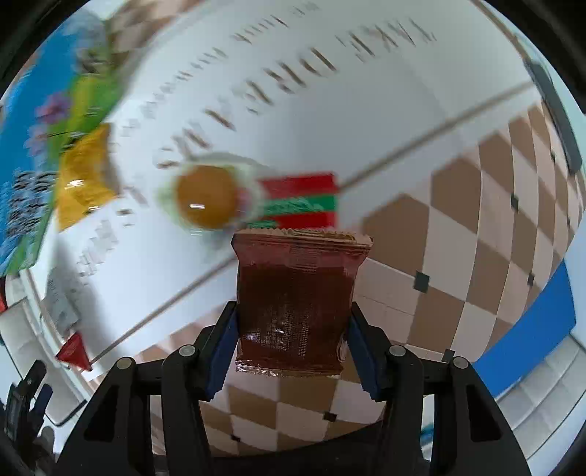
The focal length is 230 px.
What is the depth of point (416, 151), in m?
0.125
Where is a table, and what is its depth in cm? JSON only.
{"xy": [458, 205], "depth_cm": 12.9}
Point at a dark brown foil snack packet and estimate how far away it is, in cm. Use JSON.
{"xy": [295, 304], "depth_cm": 10.2}
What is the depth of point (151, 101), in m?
0.135
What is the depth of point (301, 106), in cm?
12.8
